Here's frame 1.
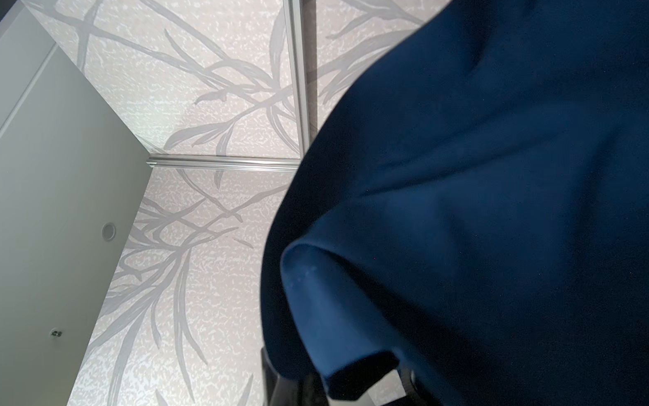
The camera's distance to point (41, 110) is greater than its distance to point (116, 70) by 85.8 cm.
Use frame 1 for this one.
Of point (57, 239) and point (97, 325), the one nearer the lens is point (97, 325).
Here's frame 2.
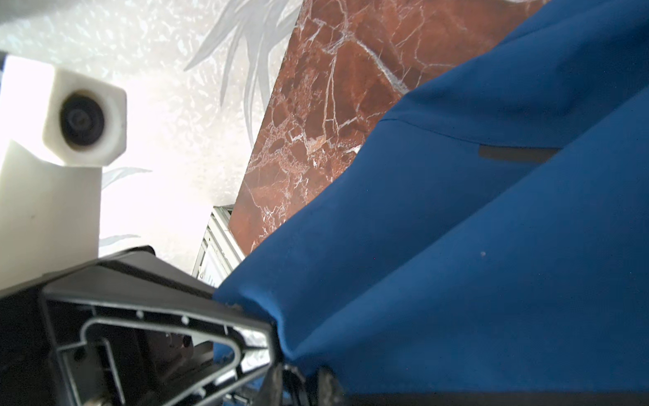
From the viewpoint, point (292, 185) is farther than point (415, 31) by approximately 10.5 cm.
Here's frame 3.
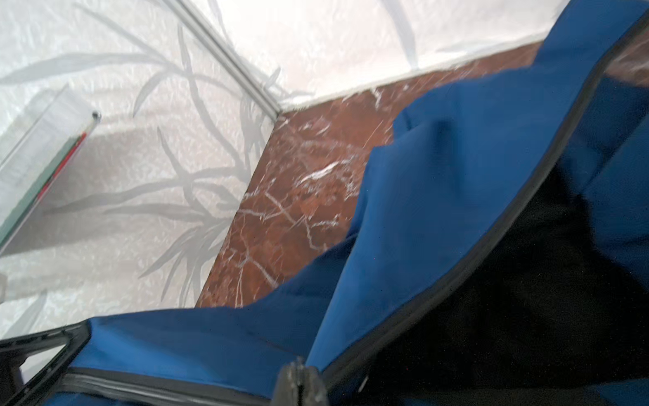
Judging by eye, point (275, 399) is 7.3 cm from the camera.
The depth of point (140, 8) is 54.4 cm.
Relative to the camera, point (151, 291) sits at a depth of 56.9 cm.
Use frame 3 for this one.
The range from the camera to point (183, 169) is 61.9 cm.
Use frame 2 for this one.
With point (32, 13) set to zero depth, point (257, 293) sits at -19.0 cm.
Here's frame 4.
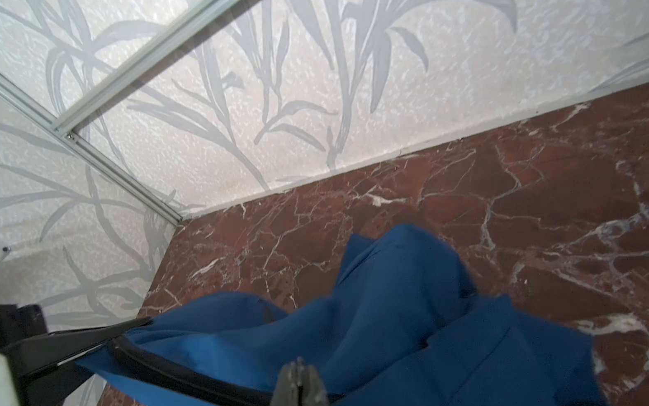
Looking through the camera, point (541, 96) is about 53.9 cm away.
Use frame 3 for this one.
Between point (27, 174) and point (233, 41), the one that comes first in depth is point (27, 174).
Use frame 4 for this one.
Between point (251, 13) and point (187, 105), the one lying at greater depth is point (187, 105).
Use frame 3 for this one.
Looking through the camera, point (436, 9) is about 47.8 cm away.
